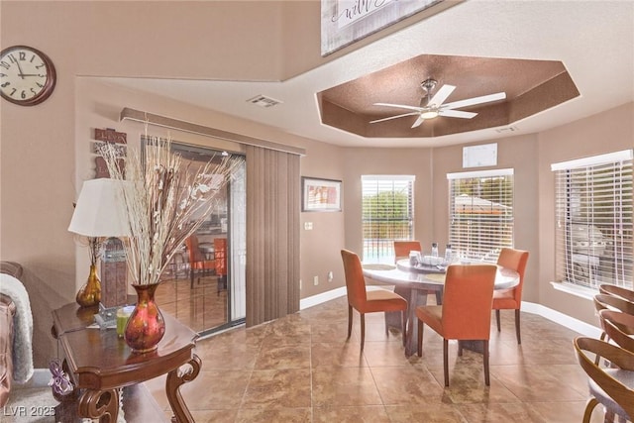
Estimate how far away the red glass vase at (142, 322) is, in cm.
140.4
